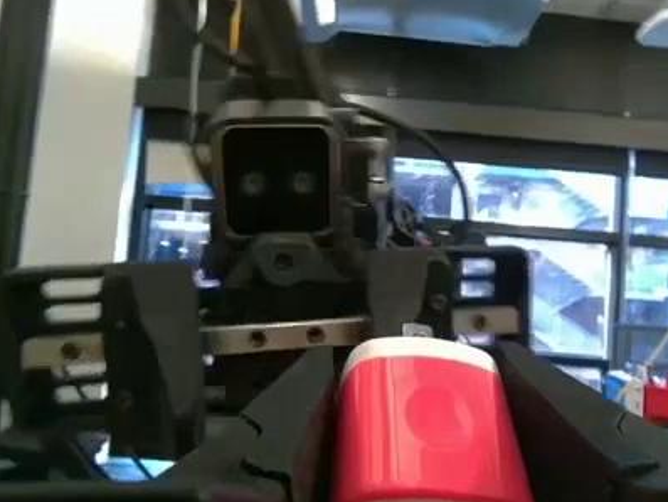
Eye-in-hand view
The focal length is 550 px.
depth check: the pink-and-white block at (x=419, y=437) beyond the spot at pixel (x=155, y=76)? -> No
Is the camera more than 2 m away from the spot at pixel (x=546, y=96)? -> Yes
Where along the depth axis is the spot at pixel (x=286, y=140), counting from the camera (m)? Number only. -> 0.20
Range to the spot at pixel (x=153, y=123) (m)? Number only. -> 3.31
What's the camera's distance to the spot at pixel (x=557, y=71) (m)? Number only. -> 3.30
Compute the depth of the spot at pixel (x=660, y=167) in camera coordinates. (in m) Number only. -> 3.32
